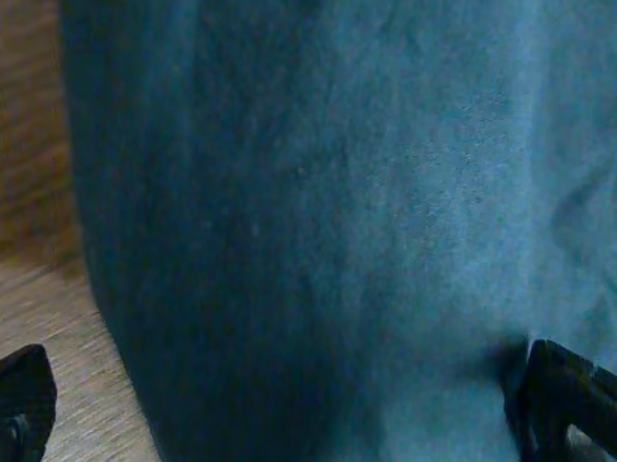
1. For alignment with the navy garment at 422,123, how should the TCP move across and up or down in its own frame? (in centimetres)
Shift 4 cm to the right and 3 cm up.
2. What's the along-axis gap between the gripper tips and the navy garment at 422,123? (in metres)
Close to 0.06 m.
